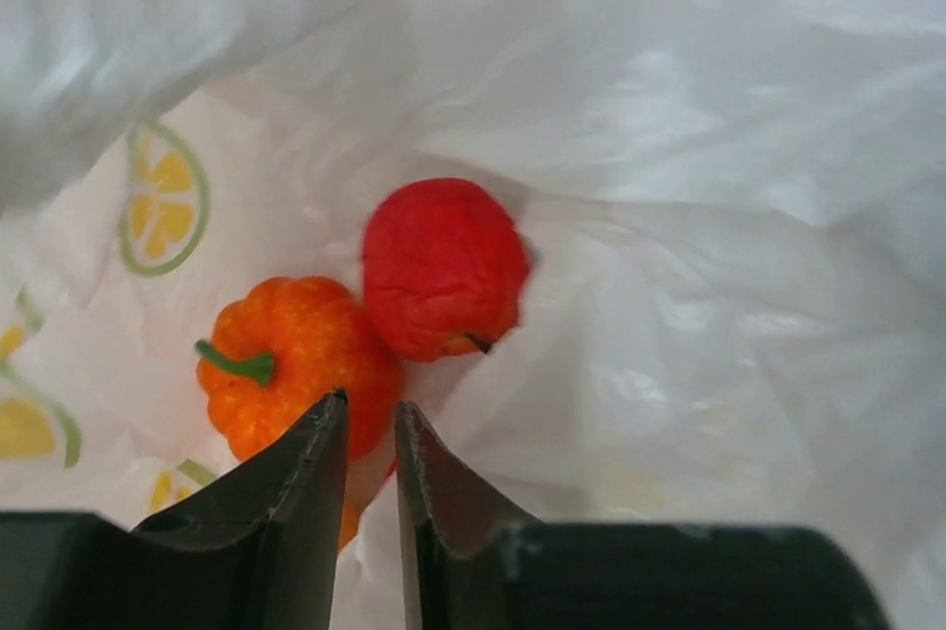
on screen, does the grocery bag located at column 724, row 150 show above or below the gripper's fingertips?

above

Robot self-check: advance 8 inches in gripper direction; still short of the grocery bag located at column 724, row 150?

no

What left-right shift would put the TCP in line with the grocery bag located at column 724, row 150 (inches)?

5 right

